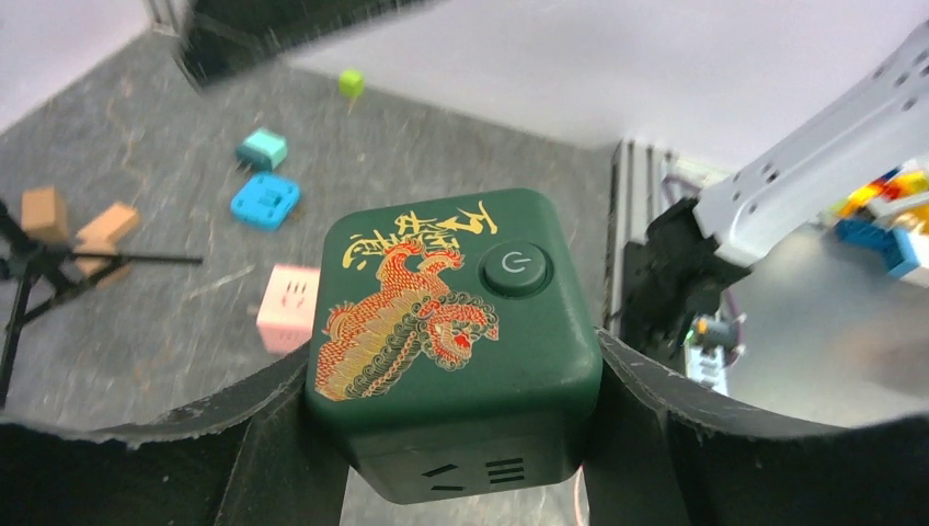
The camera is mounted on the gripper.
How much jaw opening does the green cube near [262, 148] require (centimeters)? Approx. 5.0 cm
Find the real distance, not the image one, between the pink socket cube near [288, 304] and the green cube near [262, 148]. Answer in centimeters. Approx. 23.8 cm
